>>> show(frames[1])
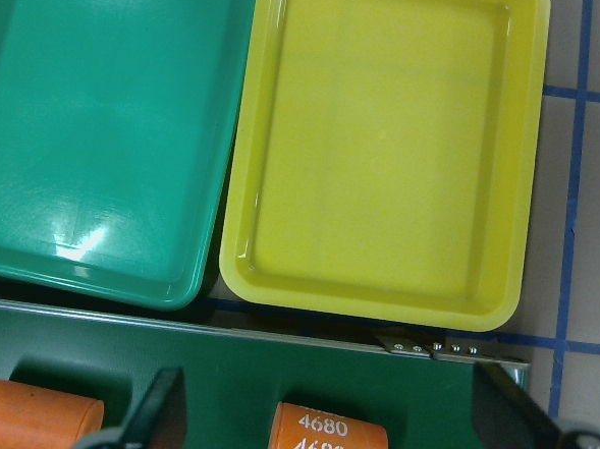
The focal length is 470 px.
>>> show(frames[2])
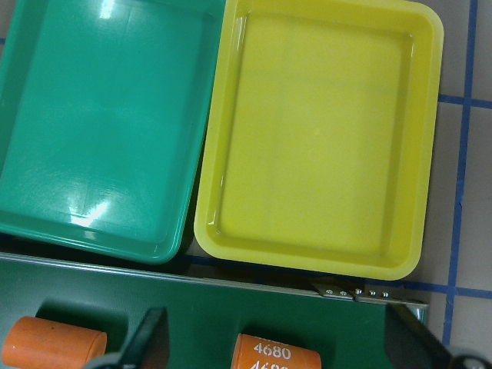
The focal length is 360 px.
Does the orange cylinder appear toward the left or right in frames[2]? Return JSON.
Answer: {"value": "left"}
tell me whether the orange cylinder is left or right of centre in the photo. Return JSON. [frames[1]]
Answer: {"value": "left"}
